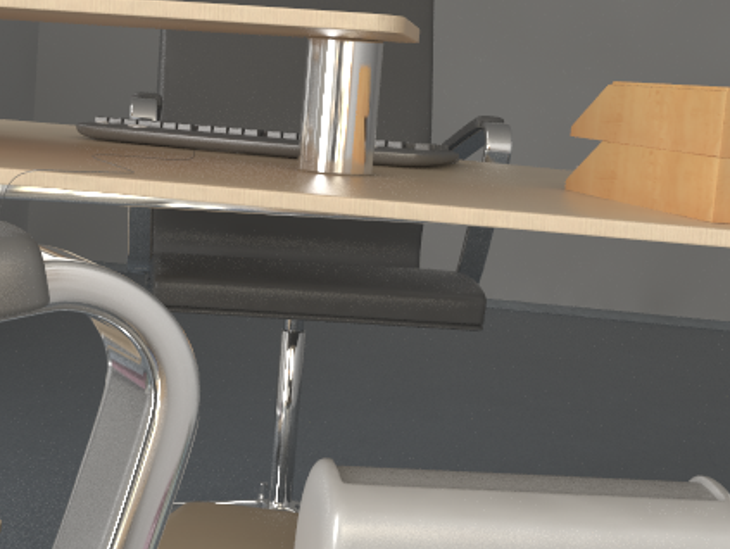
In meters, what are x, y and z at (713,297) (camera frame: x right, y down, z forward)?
(1.28, 0.09, 5.87)

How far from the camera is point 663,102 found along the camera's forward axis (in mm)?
1450

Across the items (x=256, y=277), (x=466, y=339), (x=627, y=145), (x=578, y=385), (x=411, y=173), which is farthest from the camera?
(x=466, y=339)

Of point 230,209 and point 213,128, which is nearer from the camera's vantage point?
point 230,209

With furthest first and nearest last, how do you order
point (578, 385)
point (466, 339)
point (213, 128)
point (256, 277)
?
point (466, 339) > point (578, 385) > point (256, 277) > point (213, 128)

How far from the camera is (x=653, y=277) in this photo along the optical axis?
588 centimetres

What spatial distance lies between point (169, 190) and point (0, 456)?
1932 mm

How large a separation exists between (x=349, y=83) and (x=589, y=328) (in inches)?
161

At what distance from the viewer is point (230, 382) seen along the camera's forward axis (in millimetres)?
4087

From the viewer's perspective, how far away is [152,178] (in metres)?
1.36

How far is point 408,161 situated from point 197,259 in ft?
1.84

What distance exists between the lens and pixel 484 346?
502cm

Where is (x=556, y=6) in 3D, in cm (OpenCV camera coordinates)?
(70, -100, 578)

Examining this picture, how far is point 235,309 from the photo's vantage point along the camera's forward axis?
2199 millimetres

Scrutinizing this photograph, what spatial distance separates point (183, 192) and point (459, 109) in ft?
15.0

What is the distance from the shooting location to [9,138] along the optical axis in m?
1.79

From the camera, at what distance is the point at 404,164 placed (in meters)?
1.81

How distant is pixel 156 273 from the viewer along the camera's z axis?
218 cm

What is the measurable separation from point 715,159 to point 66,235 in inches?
193

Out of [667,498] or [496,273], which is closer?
[667,498]

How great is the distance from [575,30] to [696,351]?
1.30 metres

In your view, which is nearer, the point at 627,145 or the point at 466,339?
the point at 627,145

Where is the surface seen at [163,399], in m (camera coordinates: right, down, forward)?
(-0.06, 0.04, 0.43)
